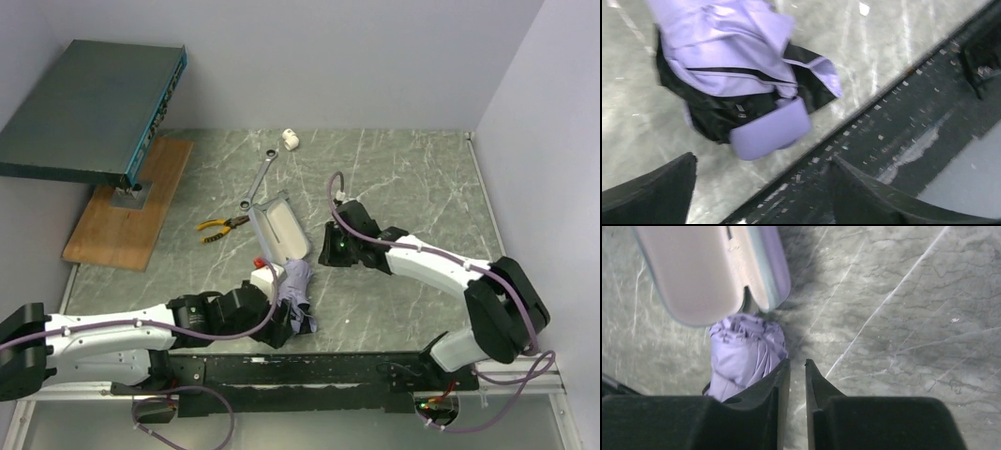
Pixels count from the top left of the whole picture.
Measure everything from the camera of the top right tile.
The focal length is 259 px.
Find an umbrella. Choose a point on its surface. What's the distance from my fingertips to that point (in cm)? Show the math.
Where the fingertips would meet: pixel (761, 159), depth ≈ 14.9 cm
Umbrella: pixel (729, 61), depth ≈ 13.7 cm
Ahead = object depth - fingertip depth = 13.7 - 14.9 = -1.2 cm
Right of the fingertips ≈ -1.7 cm
Down from the fingertips ≈ -5.3 cm
Total distance = √(ahead² + right² + down²) = √((-1.2)² + (-1.7)² + (-5.3)²) = 5.7 cm
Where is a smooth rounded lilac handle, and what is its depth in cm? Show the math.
Position in the image: (771, 137)
Opposite edges: (736, 153), (805, 110)
Size in pixels = √((805 - 736)² + (153 - 110)²) = 81 px
Actual size ≈ 5.1 cm
Depth = focal length · actual size / size in pixels = 259 · 5.1 / 81 = 16.3 cm
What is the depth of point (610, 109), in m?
0.173
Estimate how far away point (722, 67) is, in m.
0.137
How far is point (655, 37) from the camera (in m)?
0.176
